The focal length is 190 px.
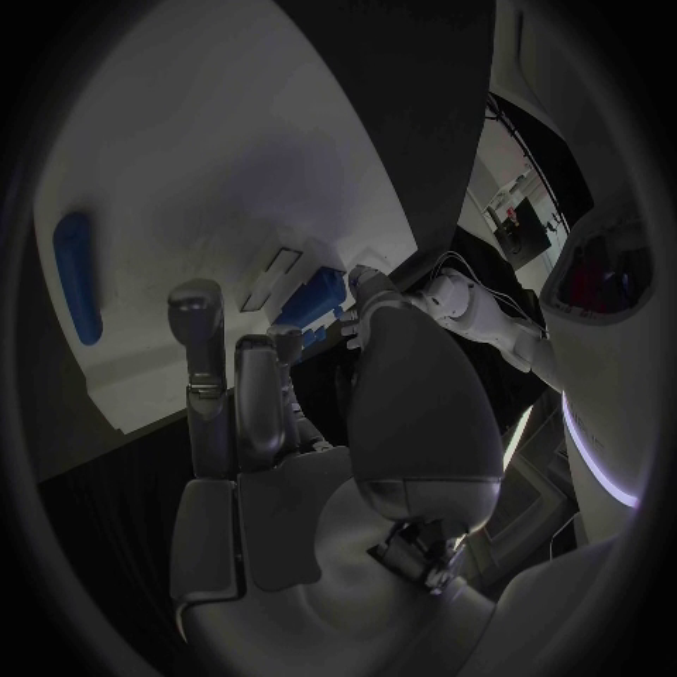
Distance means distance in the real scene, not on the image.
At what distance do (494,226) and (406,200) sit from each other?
5.377ft

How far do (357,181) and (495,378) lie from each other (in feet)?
4.993

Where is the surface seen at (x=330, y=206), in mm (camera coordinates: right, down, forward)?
(-2, -66, 108)

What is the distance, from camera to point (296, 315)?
0.480 ft

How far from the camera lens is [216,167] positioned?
2.05 inches

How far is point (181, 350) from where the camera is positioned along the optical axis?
124 mm

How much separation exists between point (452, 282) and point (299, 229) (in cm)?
35.5

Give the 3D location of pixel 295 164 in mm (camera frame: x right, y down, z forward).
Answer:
(-17, -63, 72)

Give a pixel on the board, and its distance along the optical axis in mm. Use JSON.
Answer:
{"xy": [212, 171], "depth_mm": 52}

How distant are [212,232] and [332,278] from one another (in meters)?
0.083

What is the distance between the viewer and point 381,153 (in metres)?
0.090

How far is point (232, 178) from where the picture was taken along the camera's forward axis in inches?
2.36

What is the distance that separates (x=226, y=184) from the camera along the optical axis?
2.38 inches

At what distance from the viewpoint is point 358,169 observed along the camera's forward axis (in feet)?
0.308

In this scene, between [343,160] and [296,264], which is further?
[296,264]

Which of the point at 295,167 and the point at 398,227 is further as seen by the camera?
the point at 398,227

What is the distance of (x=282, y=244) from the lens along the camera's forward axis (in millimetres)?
97

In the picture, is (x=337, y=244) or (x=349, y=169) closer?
(x=349, y=169)
